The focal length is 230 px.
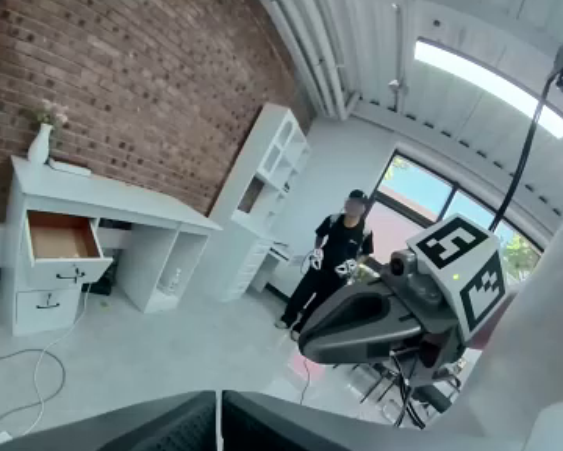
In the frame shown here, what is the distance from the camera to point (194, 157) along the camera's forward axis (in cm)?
210.9

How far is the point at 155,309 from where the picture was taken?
61.50 inches

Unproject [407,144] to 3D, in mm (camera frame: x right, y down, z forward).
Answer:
(2000, -1303, 3733)

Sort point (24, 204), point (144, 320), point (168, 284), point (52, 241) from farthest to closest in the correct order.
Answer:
point (168, 284), point (144, 320), point (52, 241), point (24, 204)

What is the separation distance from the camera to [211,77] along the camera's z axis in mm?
1878

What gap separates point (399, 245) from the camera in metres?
3.83

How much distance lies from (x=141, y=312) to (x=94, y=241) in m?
0.85

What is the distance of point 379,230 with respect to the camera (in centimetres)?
394.4

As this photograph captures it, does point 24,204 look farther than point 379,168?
No

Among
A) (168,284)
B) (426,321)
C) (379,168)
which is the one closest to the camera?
(426,321)

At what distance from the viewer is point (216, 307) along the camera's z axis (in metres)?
2.19

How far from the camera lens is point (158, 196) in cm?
169.0

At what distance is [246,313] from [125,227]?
154.6 cm

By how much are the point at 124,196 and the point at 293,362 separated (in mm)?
1973

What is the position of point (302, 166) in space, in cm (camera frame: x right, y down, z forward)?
(33.6, -90.9, 379.4)

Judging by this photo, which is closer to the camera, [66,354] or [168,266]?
[66,354]

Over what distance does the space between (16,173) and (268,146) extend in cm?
217.5

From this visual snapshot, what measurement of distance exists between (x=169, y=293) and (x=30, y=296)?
1.11 meters

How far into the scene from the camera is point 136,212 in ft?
3.46

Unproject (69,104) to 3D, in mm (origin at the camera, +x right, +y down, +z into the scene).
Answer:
(-1132, -772, 984)

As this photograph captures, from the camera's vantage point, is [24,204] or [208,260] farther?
[208,260]

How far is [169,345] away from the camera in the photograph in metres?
1.32

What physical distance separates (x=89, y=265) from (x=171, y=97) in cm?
142.9
